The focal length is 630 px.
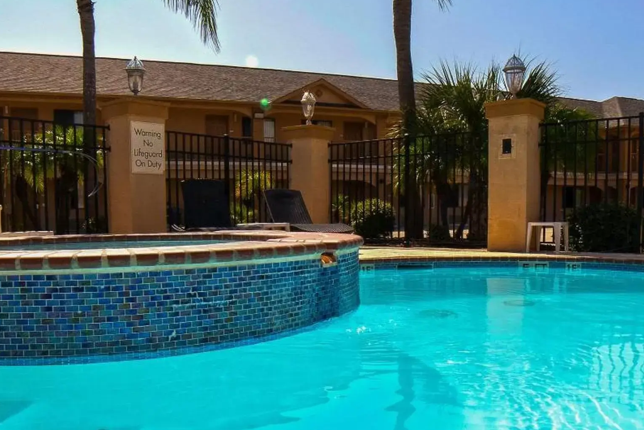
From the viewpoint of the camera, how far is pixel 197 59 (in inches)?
1265

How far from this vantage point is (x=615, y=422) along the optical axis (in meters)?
3.28

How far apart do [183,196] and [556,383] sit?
26.7 feet

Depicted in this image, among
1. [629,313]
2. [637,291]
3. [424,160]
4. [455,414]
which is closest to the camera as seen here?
[455,414]

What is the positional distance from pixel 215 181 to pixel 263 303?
712cm

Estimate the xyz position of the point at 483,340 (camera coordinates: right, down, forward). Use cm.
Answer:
(135, 105, 517)

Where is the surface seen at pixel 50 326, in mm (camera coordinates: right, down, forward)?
(-1842, 759, 4288)

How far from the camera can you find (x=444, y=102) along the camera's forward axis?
13649 mm

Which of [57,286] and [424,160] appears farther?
[424,160]

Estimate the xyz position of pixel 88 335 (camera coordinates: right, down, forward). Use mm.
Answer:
(-1601, 830, 4335)

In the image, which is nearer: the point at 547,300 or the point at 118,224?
the point at 547,300

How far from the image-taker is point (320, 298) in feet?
18.7

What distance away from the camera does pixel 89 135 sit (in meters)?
12.9

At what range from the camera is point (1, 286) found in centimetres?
422

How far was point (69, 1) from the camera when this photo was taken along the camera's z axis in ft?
48.3

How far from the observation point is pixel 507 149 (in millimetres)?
10813

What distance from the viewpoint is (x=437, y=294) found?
7545 mm

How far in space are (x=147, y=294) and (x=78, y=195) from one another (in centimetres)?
1047

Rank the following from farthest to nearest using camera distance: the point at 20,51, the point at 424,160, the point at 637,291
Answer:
the point at 20,51 > the point at 424,160 > the point at 637,291

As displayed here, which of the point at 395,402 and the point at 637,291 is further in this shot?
the point at 637,291

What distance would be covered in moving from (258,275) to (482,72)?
33.3 ft

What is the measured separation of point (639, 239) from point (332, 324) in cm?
708

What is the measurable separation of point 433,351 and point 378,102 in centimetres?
2784
